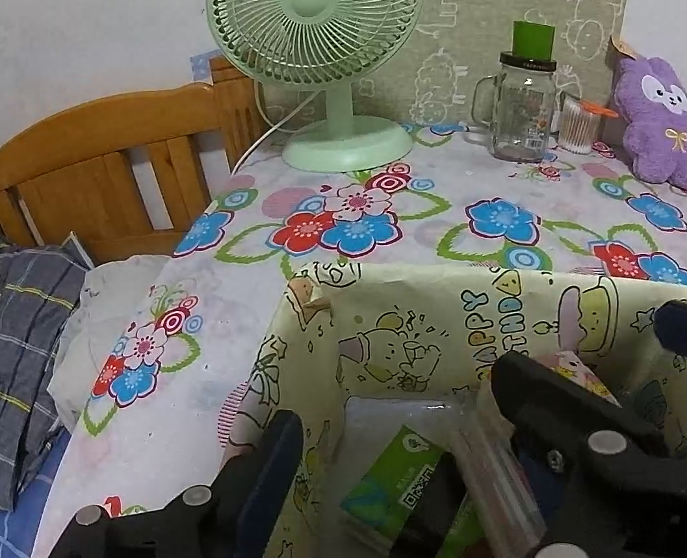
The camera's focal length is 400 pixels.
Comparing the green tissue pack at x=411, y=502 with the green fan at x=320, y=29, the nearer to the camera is the green tissue pack.
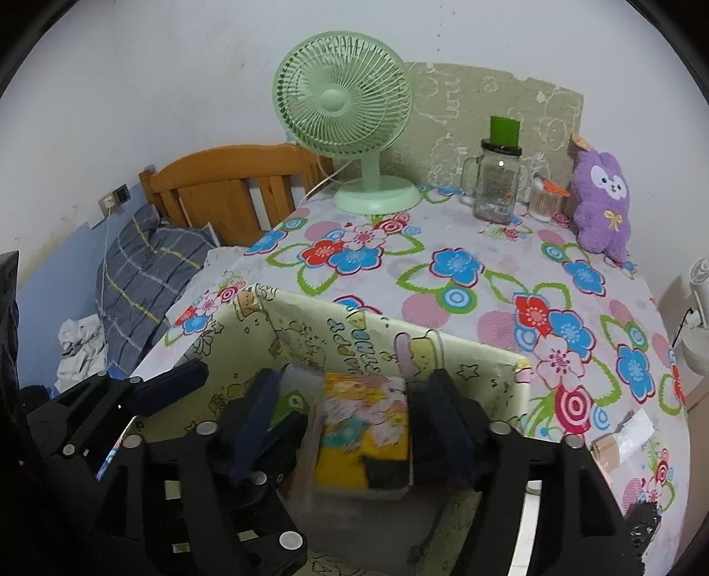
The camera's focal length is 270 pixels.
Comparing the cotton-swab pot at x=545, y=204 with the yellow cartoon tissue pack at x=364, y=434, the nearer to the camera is the yellow cartoon tissue pack.
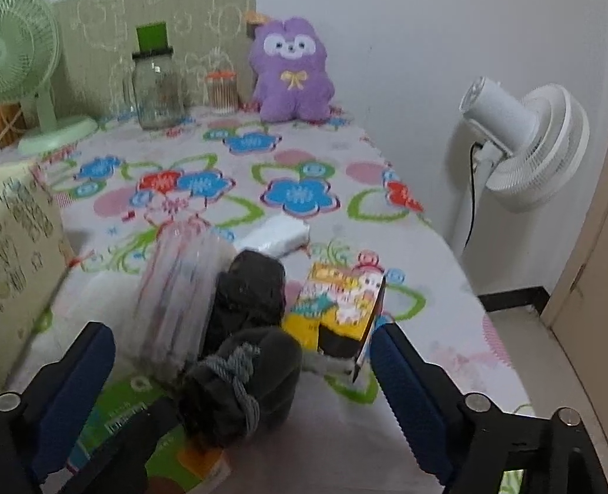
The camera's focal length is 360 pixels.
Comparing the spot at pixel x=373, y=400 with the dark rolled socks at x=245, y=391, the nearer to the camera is the dark rolled socks at x=245, y=391.
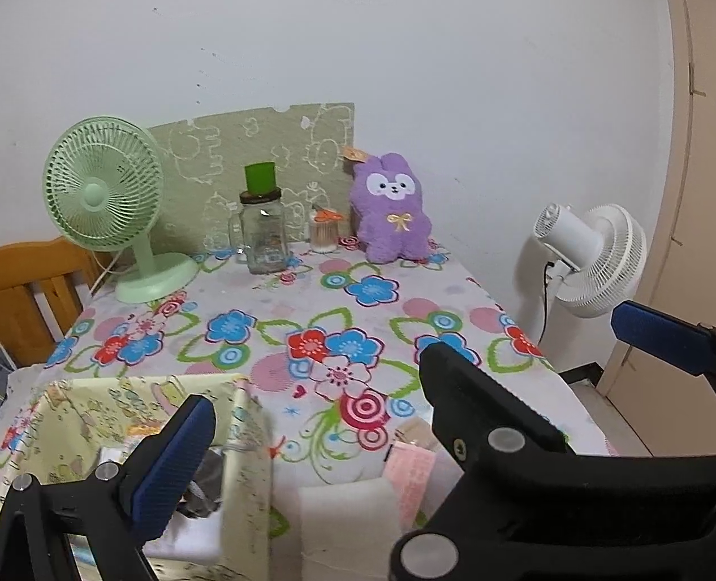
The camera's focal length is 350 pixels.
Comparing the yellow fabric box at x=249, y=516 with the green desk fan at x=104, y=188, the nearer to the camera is the yellow fabric box.
